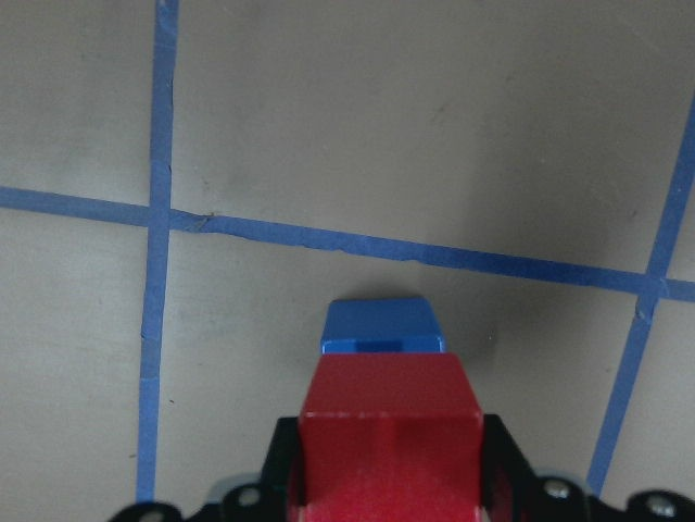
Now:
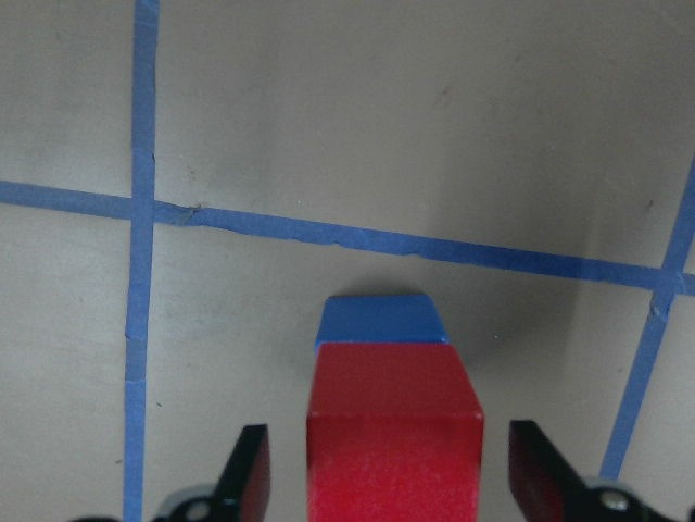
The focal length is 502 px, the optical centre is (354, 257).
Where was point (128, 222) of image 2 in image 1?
[145, 229]
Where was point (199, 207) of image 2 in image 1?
[212, 215]
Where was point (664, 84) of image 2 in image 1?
[645, 102]
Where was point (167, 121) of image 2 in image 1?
[184, 135]
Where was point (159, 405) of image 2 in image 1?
[171, 401]
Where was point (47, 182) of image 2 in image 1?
[70, 191]
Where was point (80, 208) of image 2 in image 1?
[101, 216]
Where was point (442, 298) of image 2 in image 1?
[439, 301]
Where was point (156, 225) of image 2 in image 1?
[172, 232]
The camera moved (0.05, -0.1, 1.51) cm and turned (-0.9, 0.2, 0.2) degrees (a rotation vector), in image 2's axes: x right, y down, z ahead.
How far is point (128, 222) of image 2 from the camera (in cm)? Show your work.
Same point in image 1: (145, 229)
Lens distortion: small
Corrected for the turn = (145, 229) rotated by (0.9, -0.2, -0.2) degrees = (143, 222)
Shift in x = 143 - 128 = 15 px
Pixels from centre = 143 - 354 = -211 px
Depth = (focal length * move right - pixels from centre * move ahead) / shift = (502 * 0.05 - (-211) * 1.51) / 15 = (25.1 - (-318.61)) / 15 = 343.71 / 15 = 22.9 cm
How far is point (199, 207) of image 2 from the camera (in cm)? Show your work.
Same point in image 1: (212, 215)
Lens distortion: small
Corrected for the turn = (212, 215) rotated by (0.9, -0.2, -0.2) degrees = (210, 208)
Shift in x = 210 - 199 = 11 px
Pixels from centre = 210 - 354 = -144 px
Depth = (focal length * move right - pixels from centre * move ahead) / shift = (502 * 0.05 - (-144) * 1.51) / 11 = (25.1 - (-217.44)) / 11 = 242.54 / 11 = 22.0 cm
